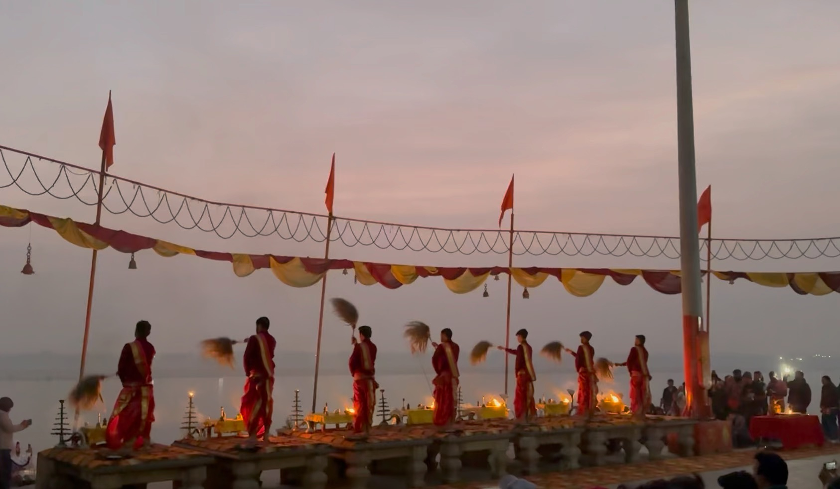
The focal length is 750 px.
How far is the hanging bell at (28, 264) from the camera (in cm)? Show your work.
Edge pixels: (31, 242), (23, 274)
Physical size ≈ 32.7 cm
Apparent size = sqrt((31 - 23)^2 + (274 - 242)^2) = 33 px
Depth = focal length * physical size / apparent size = 750 * 32.7 / 33 = 743.2 cm
